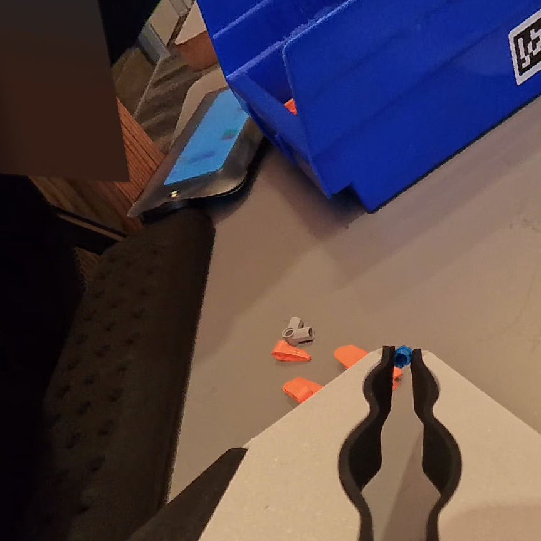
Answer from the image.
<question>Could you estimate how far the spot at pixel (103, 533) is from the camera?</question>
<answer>It's roughly 23.0 cm from the lens.</answer>
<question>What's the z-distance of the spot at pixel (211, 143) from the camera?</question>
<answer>49.4 cm, roughly.</answer>
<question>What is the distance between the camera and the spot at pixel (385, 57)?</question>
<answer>It's 28.5 cm away.</answer>
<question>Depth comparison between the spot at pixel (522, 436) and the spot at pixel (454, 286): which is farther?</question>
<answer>The spot at pixel (454, 286) is the farther one.</answer>
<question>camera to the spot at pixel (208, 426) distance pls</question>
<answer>27.2 cm from the camera.</answer>
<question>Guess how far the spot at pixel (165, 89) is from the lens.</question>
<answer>Roughly 395.9 cm.</answer>
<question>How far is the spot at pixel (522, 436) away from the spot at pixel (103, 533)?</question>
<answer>20.9 cm</answer>
